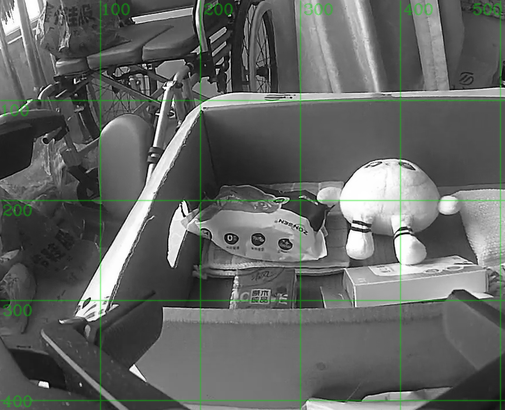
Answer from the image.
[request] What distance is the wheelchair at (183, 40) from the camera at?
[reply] Roughly 1049 millimeters.
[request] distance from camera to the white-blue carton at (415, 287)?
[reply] Roughly 330 millimeters.
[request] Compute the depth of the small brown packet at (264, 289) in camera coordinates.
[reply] Roughly 378 millimeters.
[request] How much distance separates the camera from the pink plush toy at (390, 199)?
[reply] Roughly 395 millimeters.
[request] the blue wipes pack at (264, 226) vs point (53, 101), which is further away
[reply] Point (53, 101).
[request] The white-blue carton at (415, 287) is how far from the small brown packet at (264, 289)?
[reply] Roughly 132 millimeters.
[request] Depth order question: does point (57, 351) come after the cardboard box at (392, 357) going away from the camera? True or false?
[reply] False.
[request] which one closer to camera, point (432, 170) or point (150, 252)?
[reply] Point (150, 252).
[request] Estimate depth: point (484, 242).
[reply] Roughly 374 millimeters.
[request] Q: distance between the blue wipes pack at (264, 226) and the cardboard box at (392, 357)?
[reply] Roughly 197 millimeters.
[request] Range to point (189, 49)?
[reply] Roughly 1064 millimeters.
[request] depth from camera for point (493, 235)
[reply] Roughly 374 millimeters.
